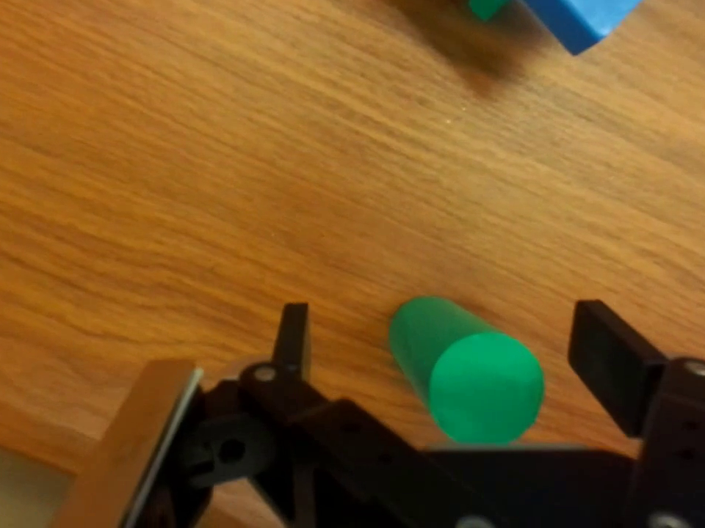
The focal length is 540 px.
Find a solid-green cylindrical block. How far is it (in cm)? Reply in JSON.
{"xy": [470, 367], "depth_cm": 13.8}
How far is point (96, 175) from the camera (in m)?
0.188
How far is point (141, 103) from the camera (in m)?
0.187
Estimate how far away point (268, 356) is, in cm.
19.9
